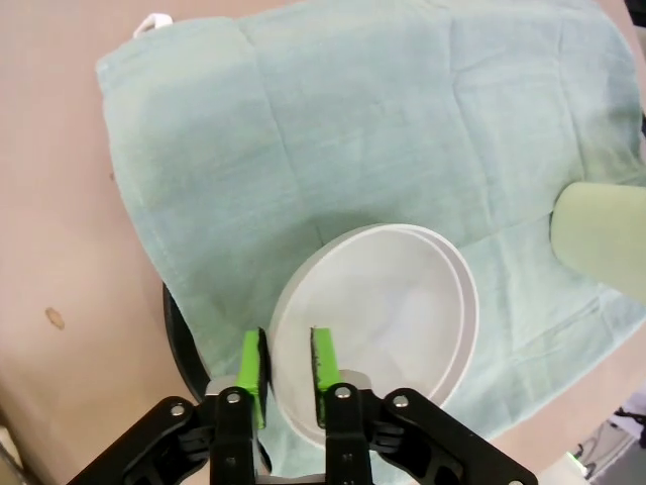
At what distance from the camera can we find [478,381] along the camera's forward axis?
239 millimetres

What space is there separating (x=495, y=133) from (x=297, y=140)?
13.1 centimetres

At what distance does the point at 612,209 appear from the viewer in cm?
17.2

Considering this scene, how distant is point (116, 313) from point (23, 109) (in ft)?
0.465

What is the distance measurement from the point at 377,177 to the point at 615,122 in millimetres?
242

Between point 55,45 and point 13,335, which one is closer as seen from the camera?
point 55,45

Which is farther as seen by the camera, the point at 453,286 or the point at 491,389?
the point at 491,389

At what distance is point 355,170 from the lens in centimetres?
20.1

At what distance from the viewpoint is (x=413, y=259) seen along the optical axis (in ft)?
0.589

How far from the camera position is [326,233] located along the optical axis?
0.655ft

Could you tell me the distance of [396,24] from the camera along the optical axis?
17.5cm

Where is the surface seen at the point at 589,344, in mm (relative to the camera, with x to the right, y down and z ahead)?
(244, 83, 254)

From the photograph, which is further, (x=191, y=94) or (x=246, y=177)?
(x=246, y=177)

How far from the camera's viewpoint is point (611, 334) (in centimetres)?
25.4

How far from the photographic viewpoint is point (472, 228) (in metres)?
0.218

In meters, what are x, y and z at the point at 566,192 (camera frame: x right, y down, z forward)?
(0.185, -0.042, 0.223)

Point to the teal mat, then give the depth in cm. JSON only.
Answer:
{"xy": [353, 121], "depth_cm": 19.6}

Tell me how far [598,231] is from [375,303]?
0.153 m
